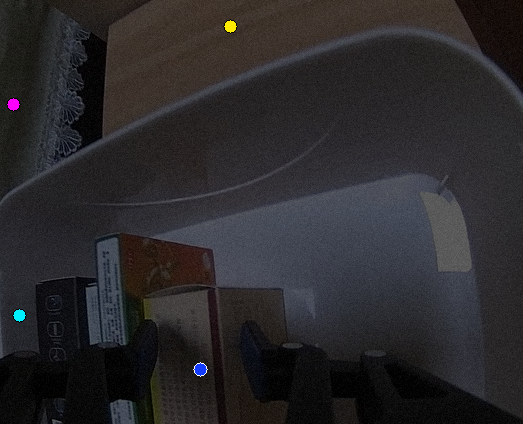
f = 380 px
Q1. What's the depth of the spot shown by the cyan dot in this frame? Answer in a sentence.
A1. It's 8.2 inches away.

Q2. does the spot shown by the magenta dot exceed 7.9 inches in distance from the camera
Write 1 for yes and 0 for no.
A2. 1

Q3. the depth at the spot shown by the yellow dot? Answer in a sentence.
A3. That's 11.7 inches.

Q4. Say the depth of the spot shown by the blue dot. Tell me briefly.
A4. Close to 6.4 inches.

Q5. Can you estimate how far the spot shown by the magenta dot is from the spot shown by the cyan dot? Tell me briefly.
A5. approx 13.6 inches

